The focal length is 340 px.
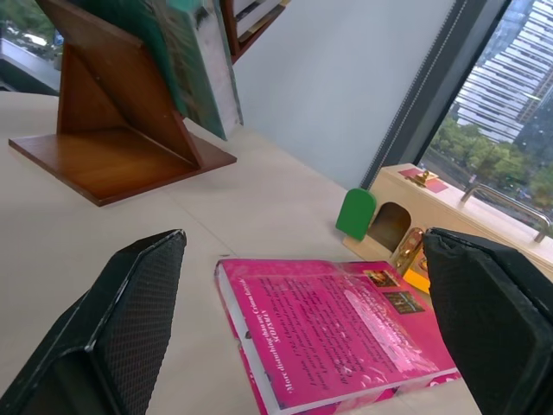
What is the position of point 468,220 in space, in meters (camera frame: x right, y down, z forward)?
(0.227, 0.014, 0.393)

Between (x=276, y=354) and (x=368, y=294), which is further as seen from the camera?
(x=368, y=294)

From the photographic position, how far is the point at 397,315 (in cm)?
34.9

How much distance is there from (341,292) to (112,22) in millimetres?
378

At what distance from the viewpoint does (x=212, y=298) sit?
0.32 metres

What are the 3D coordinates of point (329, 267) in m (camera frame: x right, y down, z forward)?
(0.064, 0.067, 0.385)

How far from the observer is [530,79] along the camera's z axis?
34.39 inches

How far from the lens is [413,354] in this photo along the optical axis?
1.000ft

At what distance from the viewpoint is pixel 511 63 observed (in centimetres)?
87.9

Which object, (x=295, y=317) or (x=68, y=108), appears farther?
(x=68, y=108)

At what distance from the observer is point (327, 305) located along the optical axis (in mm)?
325

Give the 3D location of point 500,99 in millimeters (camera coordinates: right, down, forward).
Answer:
(614, -292, 910)

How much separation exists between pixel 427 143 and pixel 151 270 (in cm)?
91.3

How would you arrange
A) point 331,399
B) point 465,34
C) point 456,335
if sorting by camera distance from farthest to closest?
point 465,34
point 331,399
point 456,335

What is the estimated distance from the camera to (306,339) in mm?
279

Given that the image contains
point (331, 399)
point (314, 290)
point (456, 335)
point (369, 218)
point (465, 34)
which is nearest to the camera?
point (456, 335)

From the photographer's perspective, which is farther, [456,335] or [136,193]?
[136,193]

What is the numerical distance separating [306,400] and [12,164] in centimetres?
40.8

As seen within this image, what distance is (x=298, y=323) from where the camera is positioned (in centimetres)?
29.2

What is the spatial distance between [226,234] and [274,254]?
0.206 ft

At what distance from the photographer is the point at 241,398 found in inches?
9.78

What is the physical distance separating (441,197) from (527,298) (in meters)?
0.40

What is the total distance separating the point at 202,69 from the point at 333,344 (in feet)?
0.92
